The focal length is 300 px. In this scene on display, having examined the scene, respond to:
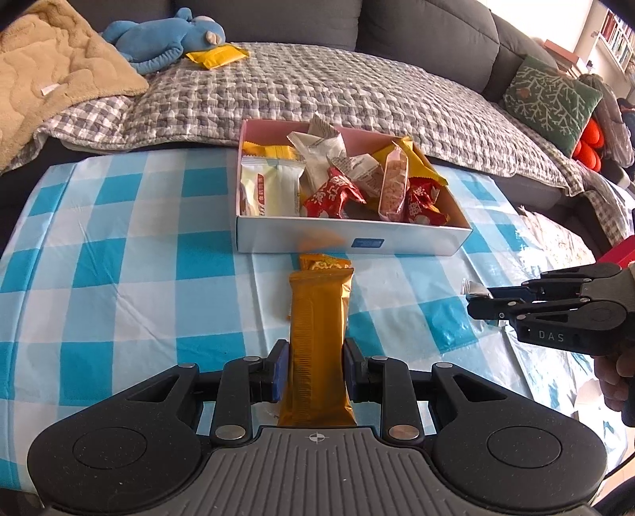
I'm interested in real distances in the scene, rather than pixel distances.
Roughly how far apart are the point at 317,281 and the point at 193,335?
5.19 inches

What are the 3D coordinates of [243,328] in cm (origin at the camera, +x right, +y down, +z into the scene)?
(-6.0, 4.4, 23.3)

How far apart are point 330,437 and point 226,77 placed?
525 millimetres

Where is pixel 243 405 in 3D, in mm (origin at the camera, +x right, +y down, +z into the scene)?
(-20, 35, 72)

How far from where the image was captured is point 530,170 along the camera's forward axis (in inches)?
22.51

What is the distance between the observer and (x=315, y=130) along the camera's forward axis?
35.9 cm

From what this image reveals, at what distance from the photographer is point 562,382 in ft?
0.830

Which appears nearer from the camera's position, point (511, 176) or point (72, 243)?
point (72, 243)

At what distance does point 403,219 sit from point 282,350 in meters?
0.220

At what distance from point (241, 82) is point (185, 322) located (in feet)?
1.250

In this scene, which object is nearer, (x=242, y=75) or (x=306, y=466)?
(x=306, y=466)

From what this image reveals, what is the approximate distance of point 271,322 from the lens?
242 mm

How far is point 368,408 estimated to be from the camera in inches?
7.98

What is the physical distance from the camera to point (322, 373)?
0.429 ft

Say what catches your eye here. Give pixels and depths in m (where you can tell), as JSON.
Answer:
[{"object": "dark grey sofa", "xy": [417, 35], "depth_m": 0.693}, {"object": "blue plush", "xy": [166, 35]}, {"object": "grey gingham quilt", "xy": [317, 91], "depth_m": 0.410}, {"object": "gold bar", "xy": [317, 317], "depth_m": 0.139}, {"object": "tan blanket", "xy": [52, 79]}]

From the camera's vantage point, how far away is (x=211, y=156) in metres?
0.357

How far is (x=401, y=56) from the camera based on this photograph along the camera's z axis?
748 millimetres
